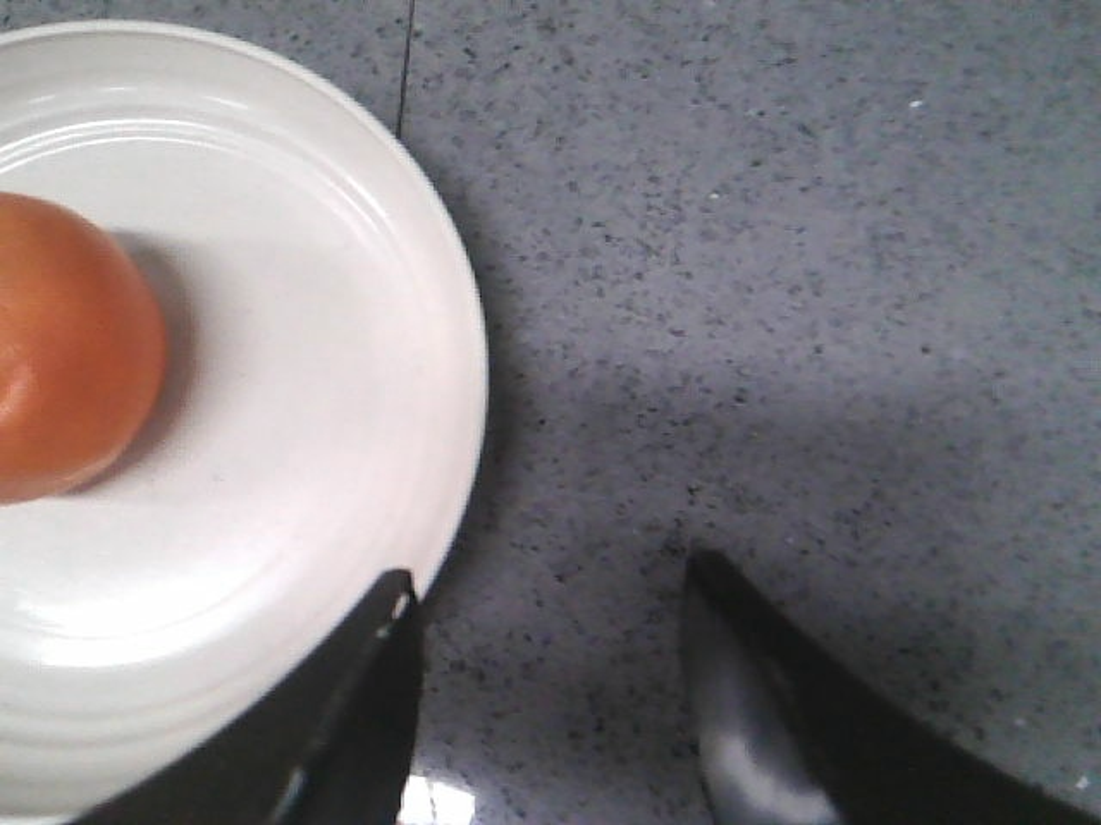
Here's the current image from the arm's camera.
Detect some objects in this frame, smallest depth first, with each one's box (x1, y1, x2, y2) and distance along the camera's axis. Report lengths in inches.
1. orange round fruit: [0, 192, 167, 504]; 7.4 in
2. white plate: [0, 22, 487, 823]; 9.0 in

